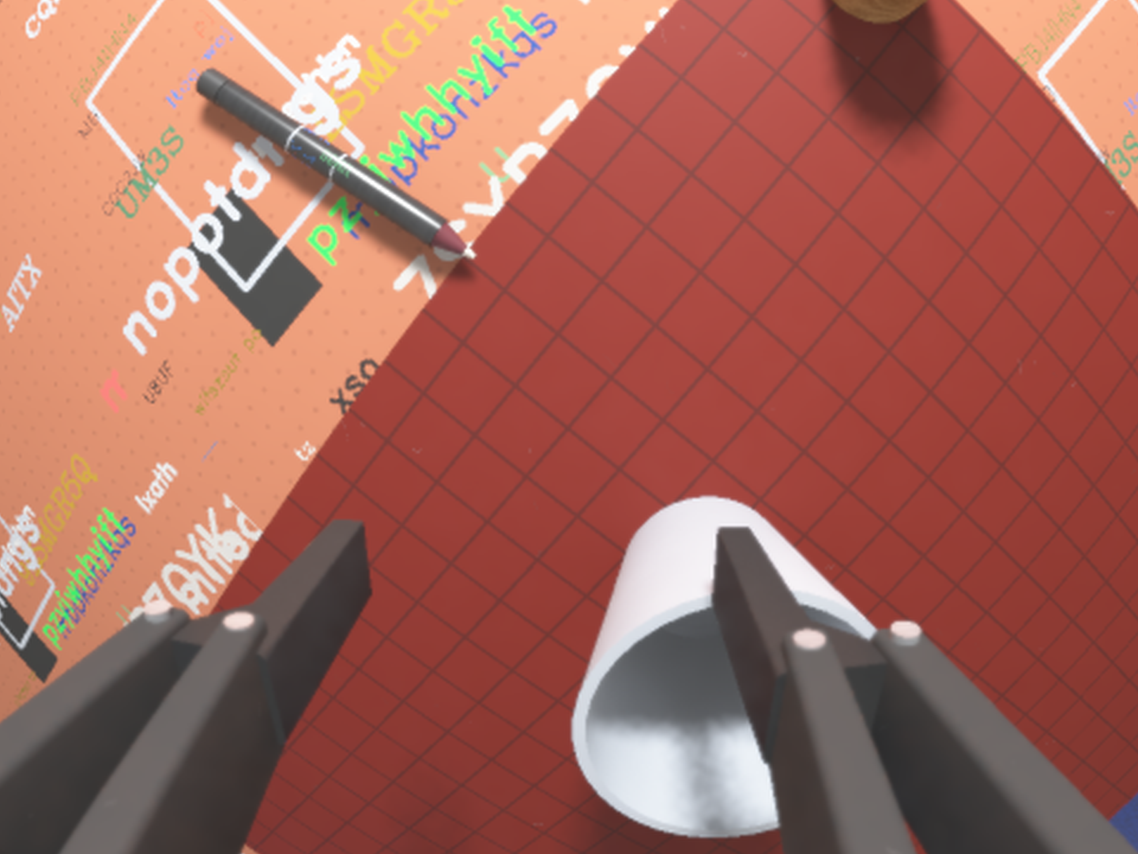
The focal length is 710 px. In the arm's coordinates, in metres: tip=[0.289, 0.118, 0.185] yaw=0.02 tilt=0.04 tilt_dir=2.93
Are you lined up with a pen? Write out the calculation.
Pen: at (330, 162)
Going straight down, the gripper lands at: (568, 442)
Error right in the image ≈ -0.074 m
Error up in the image ≈ 0.090 m
Image right, in the arm's axes = (cos(yaw), sin(yaw)) = (cos(0.02), sin(0.02)) = (1.000, 0.020)
Image up, in the arm's axes = (-sin(yaw), cos(yaw)) = (-0.020, 1.000)
Move = error right × image right + error up × image up = -0.074 × (1.000, 0.020) + 0.090 × (-0.020, 1.000) = (-0.076, 0.089) m
New position = tip + move = (0.289, 0.118) + (-0.076, 0.089) = (0.213, 0.207) m
Distance to move = √((-0.076)² + 0.089²) = 0.117 m
Lined up (within 0.02 m)? 0.117 ≥ 0.02, so no
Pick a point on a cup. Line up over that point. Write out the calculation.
Cup: at (681, 679)
Going straight down, the gripper lands at: (568, 442)
Error right in the image ≈ 0.038 m
Error up in the image ≈ -0.074 m
Image right, in the arm's axes = (cos(yaw), sin(yaw)) = (cos(0.02), sin(0.02)) = (1.000, 0.020)
Image up, in the arm's axes = (-sin(yaw), cos(yaw)) = (-0.020, 1.000)
Move = error right × image right + error up × image up = 0.038 × (1.000, 0.020) + (-0.074) × (-0.020, 1.000) = (0.039, -0.073) m
New position = tip + move = (0.289, 0.118) + (0.039, -0.073) = (0.328, 0.045) m
Distance to move = √(0.039² + (-0.073)²) = 0.083 m
Lined up before the move (within 0.02 m)? 0.083 ≥ 0.02, so no
